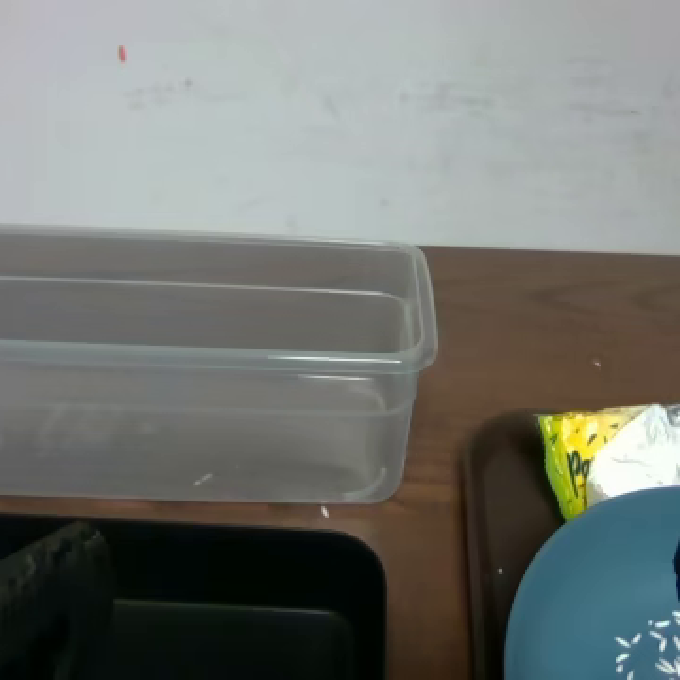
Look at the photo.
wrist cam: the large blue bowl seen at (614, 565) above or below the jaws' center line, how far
On the wrist cam picture, the large blue bowl seen at (614, 565) is away from where the fingers aim, vertically, by 130 mm down.
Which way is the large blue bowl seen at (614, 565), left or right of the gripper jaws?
To bring the tool in line with the large blue bowl seen at (614, 565), nudge it right.
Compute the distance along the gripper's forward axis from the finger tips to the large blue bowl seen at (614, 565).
Moving straight along its axis, the tool tip reaches the level of the large blue bowl seen at (614, 565) after 123 mm.
